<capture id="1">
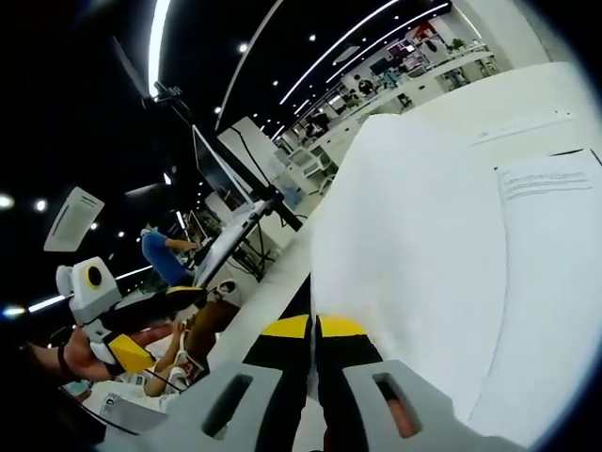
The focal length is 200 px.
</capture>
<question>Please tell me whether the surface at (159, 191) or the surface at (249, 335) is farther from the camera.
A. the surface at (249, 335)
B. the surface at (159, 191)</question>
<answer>B</answer>
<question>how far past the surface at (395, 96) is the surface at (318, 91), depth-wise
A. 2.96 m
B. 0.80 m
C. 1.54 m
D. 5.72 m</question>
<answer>A</answer>
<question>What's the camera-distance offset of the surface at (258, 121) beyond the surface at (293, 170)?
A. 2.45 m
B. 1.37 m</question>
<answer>B</answer>
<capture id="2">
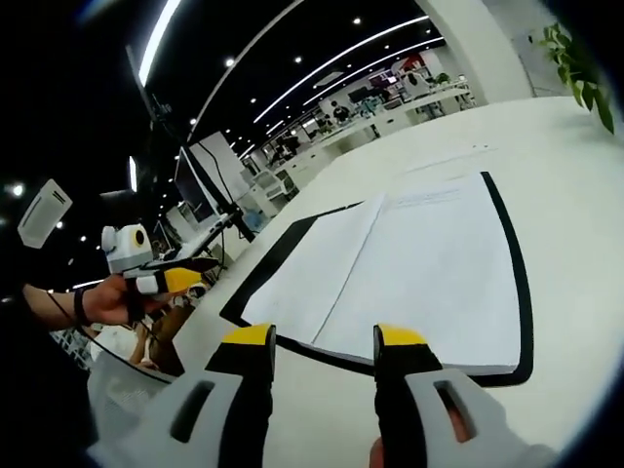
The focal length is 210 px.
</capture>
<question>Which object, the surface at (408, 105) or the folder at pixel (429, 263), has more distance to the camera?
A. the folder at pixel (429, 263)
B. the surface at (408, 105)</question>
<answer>B</answer>
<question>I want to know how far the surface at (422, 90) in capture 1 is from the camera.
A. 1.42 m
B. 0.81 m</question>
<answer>A</answer>
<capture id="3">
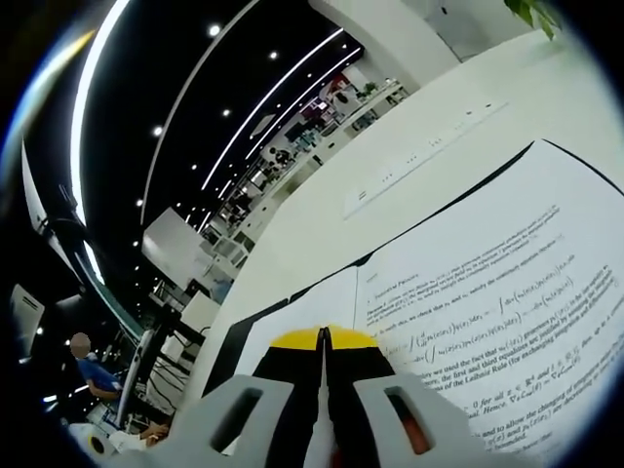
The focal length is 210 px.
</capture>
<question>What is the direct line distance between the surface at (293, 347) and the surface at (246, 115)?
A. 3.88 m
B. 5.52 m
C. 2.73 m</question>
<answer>B</answer>
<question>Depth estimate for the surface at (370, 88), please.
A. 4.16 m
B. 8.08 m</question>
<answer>A</answer>
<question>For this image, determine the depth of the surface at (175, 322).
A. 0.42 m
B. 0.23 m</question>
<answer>A</answer>
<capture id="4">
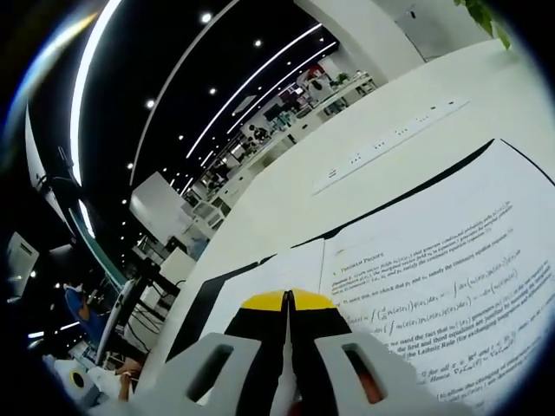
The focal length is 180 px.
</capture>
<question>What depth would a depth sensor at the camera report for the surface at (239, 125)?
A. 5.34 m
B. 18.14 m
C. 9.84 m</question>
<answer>A</answer>
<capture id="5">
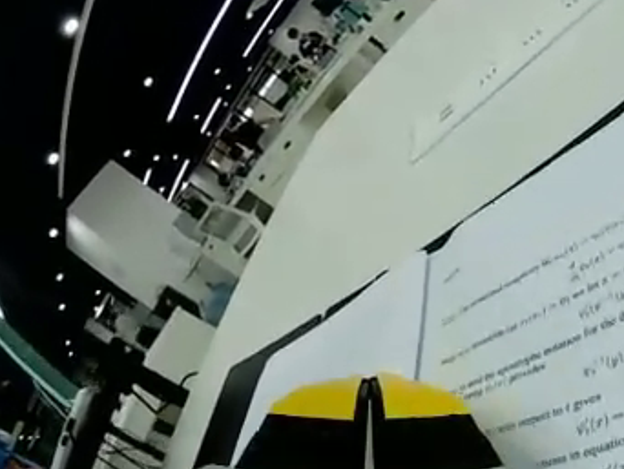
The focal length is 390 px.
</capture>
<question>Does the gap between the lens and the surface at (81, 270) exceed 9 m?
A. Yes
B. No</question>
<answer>B</answer>
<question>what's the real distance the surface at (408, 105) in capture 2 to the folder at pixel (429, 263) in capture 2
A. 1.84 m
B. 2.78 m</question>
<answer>B</answer>
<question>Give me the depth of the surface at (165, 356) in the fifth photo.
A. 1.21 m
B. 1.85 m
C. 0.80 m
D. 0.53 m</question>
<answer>B</answer>
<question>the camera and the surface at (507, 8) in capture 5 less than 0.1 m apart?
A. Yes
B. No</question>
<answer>B</answer>
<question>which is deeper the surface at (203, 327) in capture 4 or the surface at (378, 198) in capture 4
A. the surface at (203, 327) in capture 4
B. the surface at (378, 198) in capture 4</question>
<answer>A</answer>
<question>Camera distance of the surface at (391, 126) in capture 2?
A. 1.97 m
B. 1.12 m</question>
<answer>A</answer>
